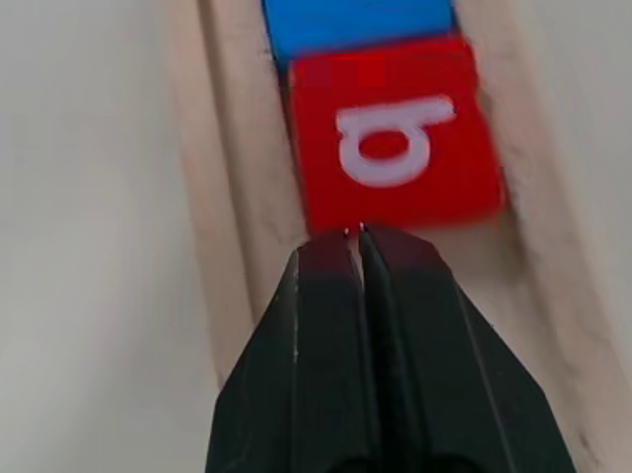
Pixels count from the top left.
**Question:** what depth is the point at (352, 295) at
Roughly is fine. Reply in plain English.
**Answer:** The depth is 0.07 m.

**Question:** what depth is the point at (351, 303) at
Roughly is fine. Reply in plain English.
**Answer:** The depth is 0.07 m.

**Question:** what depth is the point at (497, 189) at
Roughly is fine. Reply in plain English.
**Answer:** The depth is 0.10 m.

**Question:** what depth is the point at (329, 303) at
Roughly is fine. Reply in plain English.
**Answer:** The depth is 0.07 m.

